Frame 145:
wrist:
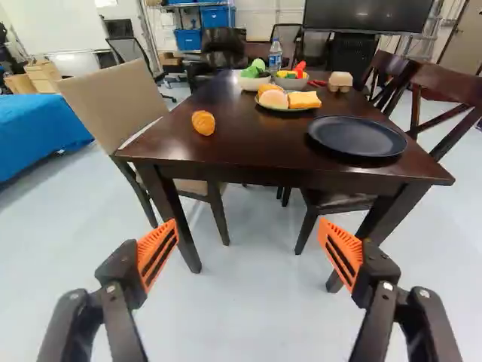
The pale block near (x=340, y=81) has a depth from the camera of 83.3 centimetres.
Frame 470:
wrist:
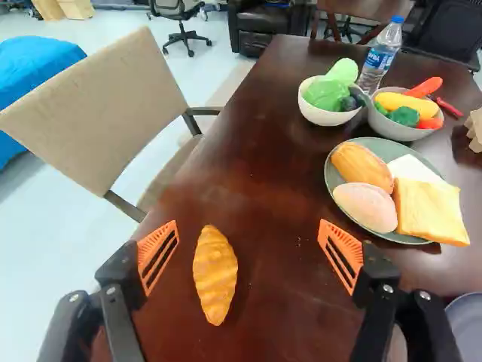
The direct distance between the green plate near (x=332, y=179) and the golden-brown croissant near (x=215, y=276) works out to 30.1 centimetres.
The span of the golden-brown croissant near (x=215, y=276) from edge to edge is 6.6 centimetres.
